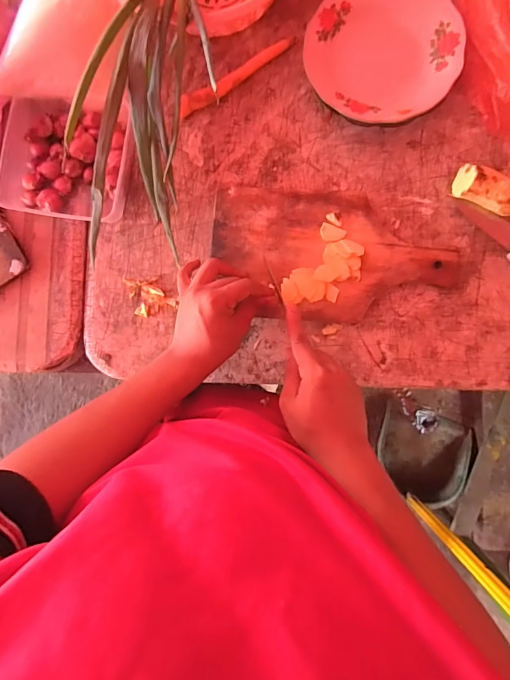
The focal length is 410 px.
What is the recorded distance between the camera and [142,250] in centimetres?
53.2

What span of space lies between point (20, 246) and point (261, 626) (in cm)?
51.3

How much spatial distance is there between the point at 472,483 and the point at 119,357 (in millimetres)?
1070

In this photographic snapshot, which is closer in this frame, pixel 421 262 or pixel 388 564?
pixel 388 564

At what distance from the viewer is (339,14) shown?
46.7 cm

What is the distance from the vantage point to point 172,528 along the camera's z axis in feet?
0.897

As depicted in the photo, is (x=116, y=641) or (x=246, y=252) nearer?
(x=116, y=641)

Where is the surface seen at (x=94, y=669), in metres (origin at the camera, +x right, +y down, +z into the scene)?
(-0.065, 0.130, 0.176)

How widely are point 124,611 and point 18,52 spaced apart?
0.566m

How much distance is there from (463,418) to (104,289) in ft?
3.851

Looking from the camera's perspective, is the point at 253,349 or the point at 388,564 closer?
the point at 388,564

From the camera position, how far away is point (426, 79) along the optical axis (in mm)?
472

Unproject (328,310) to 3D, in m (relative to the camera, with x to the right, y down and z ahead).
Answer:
(0.088, -0.039, 0.504)

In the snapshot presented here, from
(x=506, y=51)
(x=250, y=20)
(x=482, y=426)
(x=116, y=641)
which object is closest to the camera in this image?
(x=116, y=641)

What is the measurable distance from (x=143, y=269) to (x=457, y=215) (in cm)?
39.7

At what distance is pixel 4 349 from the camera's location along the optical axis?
0.538 meters

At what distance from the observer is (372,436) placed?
131.5cm

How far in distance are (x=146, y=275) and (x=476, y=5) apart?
19.30 inches

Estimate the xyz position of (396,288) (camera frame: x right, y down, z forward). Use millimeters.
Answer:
(171, -67, 512)

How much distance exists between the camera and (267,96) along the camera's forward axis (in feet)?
1.671

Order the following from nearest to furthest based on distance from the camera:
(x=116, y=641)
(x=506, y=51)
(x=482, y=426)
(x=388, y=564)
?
(x=116, y=641) < (x=388, y=564) < (x=506, y=51) < (x=482, y=426)

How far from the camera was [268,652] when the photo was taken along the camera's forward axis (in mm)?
209

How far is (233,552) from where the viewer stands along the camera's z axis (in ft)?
0.873
